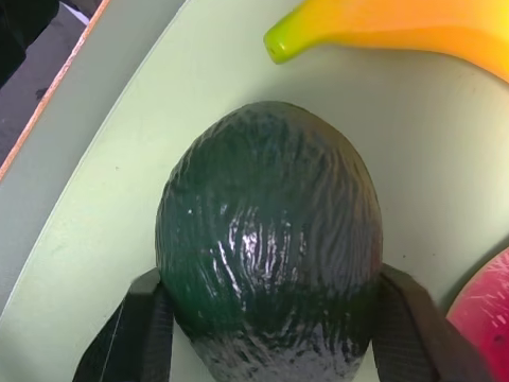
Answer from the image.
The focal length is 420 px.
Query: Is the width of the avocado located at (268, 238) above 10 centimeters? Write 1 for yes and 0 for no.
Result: 0
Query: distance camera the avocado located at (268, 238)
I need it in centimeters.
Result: Looks like 10.1 centimeters.
